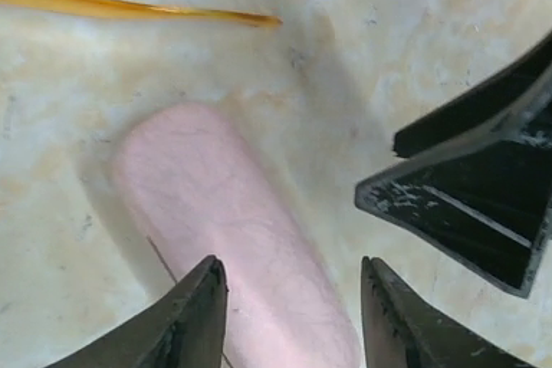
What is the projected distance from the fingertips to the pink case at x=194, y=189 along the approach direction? Approx. 7.1 cm.
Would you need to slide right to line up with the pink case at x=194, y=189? No.
